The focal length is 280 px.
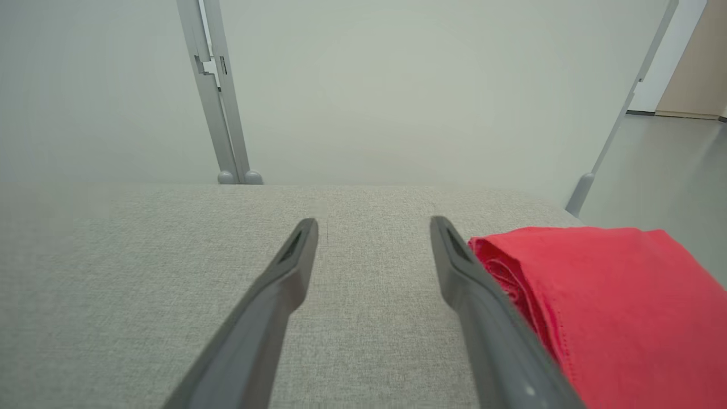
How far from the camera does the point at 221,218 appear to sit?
12.38 inches

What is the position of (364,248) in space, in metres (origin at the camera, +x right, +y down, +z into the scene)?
(0.004, 0.045, 0.277)

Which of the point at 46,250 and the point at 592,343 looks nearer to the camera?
the point at 592,343

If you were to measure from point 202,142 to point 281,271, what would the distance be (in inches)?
27.65

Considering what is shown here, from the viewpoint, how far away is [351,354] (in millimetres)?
187

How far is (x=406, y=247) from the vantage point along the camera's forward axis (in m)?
0.282

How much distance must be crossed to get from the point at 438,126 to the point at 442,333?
57.2cm

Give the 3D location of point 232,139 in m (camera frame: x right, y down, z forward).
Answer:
(-0.307, -0.152, 0.668)

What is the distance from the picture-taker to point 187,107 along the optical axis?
0.620 meters

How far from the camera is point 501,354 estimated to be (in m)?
0.061

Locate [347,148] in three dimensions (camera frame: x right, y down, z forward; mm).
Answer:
(-35, -135, 696)

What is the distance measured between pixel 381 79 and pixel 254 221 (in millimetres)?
456

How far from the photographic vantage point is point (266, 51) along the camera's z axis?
57.5 cm

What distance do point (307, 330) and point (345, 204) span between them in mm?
179

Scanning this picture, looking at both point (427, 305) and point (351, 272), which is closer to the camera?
point (427, 305)

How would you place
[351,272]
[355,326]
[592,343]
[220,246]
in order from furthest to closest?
[220,246] > [351,272] > [355,326] > [592,343]

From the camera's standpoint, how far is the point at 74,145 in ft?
2.103

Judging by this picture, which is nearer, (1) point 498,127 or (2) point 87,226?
(2) point 87,226

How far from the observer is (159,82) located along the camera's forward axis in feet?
1.930

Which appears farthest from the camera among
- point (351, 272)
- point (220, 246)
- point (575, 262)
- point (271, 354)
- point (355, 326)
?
point (220, 246)

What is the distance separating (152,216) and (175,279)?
0.122 metres

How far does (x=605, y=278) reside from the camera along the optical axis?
16.1 centimetres

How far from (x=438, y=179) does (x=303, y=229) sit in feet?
2.301
